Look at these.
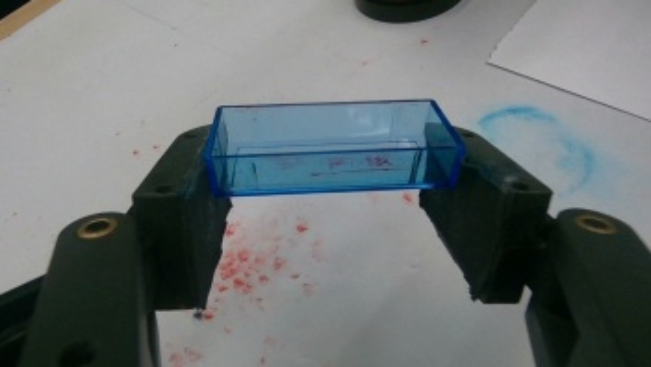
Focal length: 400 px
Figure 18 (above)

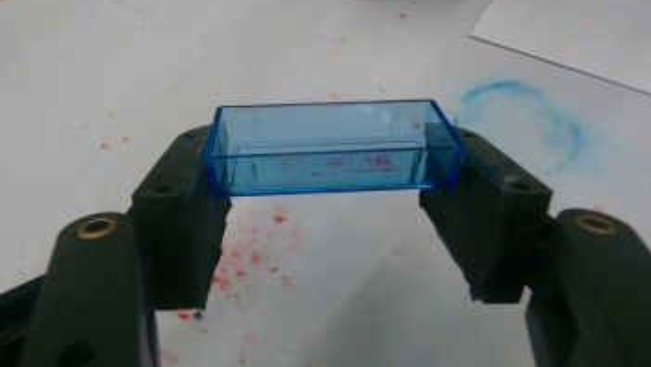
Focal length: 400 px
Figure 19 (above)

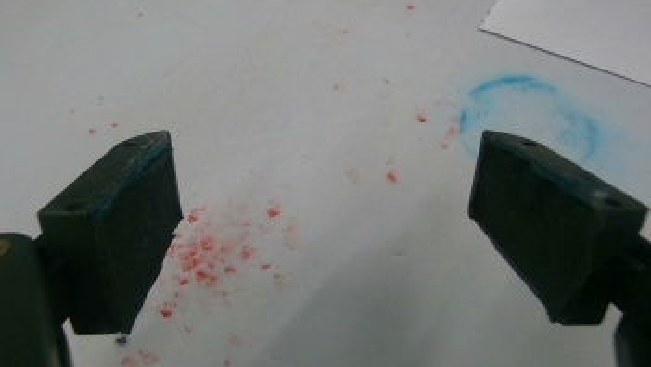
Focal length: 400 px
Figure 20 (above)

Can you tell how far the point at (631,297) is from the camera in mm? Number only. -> 72
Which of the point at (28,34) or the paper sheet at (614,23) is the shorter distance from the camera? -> paper sheet at (614,23)
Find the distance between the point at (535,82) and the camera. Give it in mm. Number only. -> 161
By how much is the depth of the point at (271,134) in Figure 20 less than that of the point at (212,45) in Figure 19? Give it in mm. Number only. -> 57
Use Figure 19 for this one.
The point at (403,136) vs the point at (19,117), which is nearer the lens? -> point at (403,136)
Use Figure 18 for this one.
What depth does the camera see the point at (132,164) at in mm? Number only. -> 209
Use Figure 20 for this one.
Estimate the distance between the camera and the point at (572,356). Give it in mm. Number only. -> 111
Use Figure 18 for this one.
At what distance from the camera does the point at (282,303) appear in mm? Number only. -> 152
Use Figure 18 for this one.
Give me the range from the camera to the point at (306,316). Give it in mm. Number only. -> 148
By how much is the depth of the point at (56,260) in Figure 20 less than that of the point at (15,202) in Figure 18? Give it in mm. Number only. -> 142
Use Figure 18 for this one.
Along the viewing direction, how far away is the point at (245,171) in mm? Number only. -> 78
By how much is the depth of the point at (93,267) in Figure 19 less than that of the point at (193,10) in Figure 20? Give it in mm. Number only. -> 172
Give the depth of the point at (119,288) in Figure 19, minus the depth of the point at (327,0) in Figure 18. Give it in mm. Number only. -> -203
